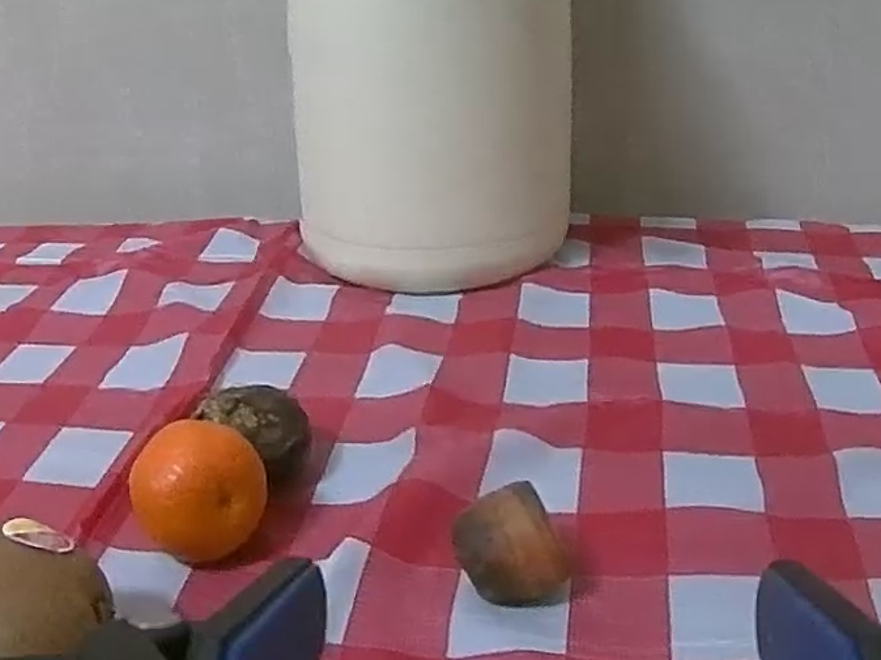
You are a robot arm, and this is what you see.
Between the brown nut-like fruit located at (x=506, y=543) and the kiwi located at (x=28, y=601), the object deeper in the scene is the brown nut-like fruit.
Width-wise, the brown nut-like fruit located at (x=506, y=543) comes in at 2.4 centimeters.
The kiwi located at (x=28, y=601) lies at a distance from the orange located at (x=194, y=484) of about 6.4 centimeters.
